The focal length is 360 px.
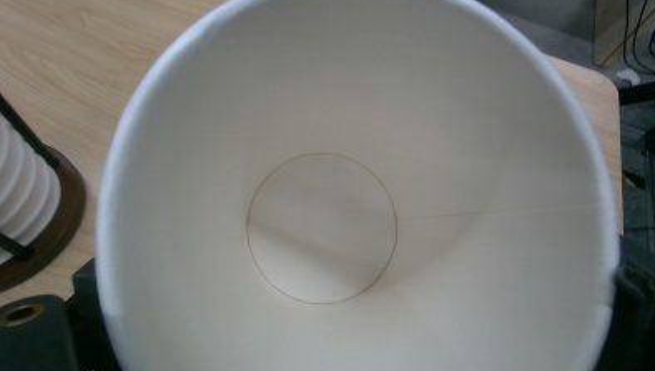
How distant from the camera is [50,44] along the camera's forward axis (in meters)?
0.305

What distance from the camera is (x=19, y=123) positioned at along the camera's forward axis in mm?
199

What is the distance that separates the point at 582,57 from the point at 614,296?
1.664 meters

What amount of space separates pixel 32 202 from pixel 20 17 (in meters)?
0.223

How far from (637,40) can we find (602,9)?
0.273 m

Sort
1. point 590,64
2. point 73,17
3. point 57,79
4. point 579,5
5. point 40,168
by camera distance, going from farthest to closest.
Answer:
point 579,5, point 590,64, point 73,17, point 57,79, point 40,168

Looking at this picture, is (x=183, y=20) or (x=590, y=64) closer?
(x=183, y=20)

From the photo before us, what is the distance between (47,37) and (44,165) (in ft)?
0.539

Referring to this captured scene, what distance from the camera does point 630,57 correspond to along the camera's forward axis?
1.362 m

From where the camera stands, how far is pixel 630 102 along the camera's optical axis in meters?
1.098

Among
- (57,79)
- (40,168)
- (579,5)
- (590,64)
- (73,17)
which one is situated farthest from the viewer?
(579,5)

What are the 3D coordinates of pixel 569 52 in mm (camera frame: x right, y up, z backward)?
(915, 503, -1369)

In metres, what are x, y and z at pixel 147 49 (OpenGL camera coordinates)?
(-0.158, 0.119, -0.314)

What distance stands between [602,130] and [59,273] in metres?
0.435

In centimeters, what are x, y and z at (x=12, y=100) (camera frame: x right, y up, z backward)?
(-24.1, 6.5, -27.2)

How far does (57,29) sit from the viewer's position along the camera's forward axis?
315mm

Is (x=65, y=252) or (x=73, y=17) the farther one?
(x=73, y=17)

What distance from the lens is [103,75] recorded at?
0.294 m

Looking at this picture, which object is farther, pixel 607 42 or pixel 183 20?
pixel 607 42

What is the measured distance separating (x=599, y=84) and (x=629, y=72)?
54.57 inches

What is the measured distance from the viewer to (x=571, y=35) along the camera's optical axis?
142.5cm

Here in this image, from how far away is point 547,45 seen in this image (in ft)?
4.507

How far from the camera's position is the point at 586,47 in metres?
1.399
